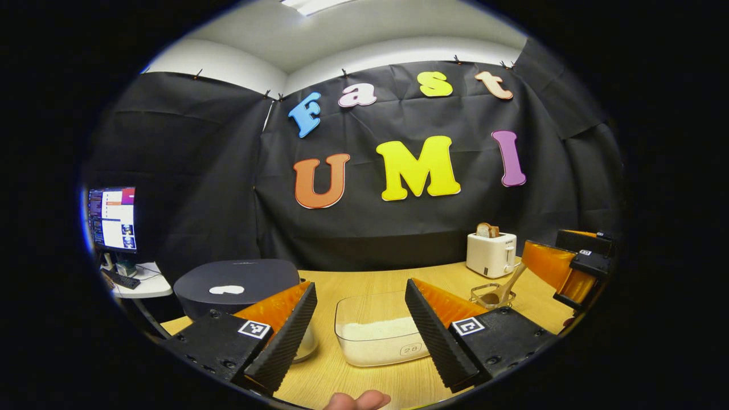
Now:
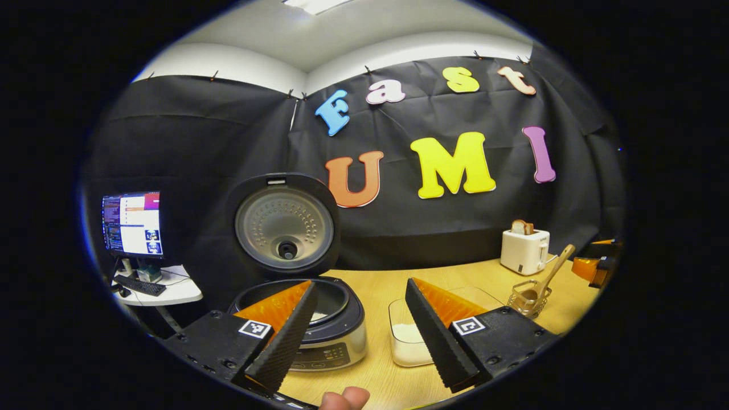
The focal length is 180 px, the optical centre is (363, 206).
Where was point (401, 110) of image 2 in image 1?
[371, 113]
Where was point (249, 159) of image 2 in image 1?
[221, 159]
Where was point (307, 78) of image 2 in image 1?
[287, 79]
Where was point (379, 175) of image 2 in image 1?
[344, 177]
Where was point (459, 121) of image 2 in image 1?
[427, 124]
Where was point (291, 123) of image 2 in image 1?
[265, 124]
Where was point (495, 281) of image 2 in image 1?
[460, 283]
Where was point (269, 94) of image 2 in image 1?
[247, 94]
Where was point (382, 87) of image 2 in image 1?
[355, 90]
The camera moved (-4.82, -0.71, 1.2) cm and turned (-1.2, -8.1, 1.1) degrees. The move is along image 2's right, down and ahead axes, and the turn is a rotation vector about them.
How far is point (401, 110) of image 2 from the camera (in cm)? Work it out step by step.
Match in image 1: (371, 113)
Lens distortion: too large to triangulate
Depth ≈ 74.5 cm
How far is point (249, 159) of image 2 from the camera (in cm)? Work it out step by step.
Match in image 1: (221, 159)
Lens distortion: too large to triangulate
Depth ≈ 81.9 cm
